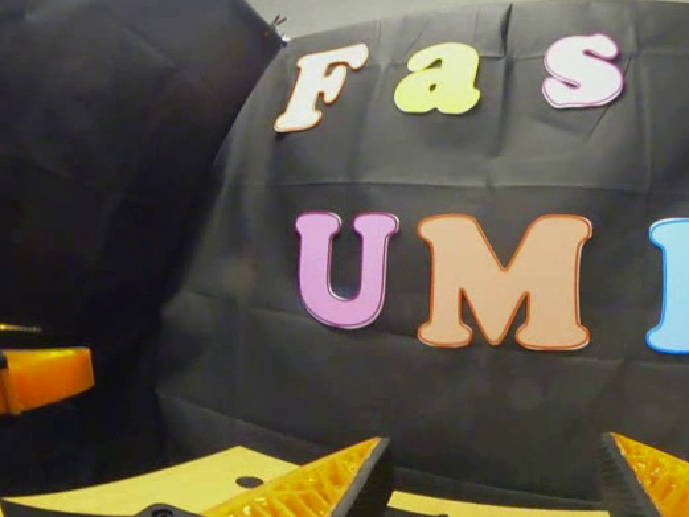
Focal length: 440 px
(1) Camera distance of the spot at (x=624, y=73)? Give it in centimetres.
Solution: The camera is 73.7 cm from the spot at (x=624, y=73).
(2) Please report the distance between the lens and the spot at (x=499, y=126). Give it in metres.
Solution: Somewhere near 0.877 m.
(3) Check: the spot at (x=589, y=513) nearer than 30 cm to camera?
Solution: no
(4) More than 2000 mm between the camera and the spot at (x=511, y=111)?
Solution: no
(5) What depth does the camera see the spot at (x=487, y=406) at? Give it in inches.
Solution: I'd say 30.4 in.
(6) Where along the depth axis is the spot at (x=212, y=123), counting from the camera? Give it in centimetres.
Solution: About 118.7 cm from the camera.
